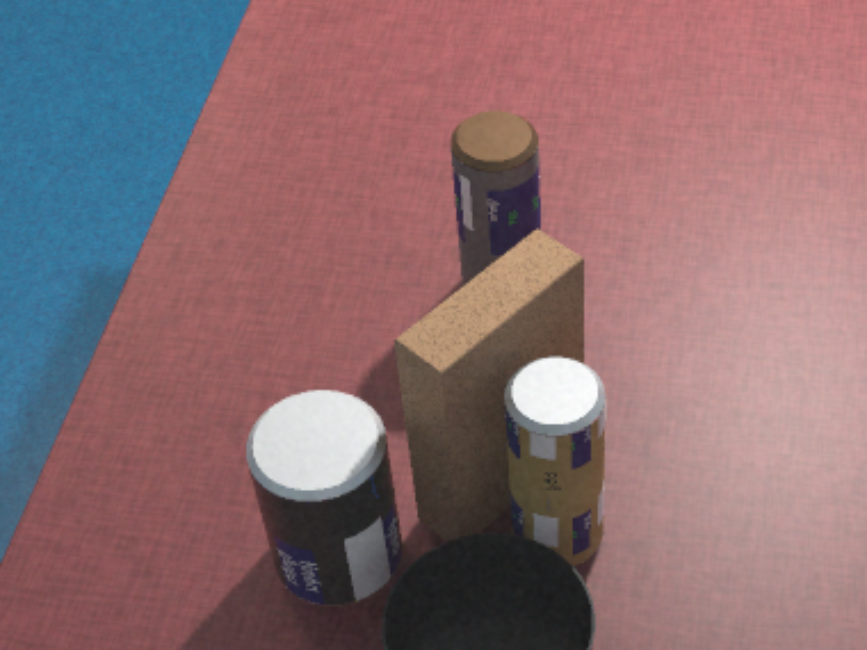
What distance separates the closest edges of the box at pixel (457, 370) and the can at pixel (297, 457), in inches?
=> 0.5 inches
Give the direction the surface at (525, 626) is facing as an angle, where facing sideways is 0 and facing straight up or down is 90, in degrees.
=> 90°
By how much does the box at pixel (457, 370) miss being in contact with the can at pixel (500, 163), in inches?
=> 3.3 inches
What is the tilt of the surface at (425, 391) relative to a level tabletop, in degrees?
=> 90°
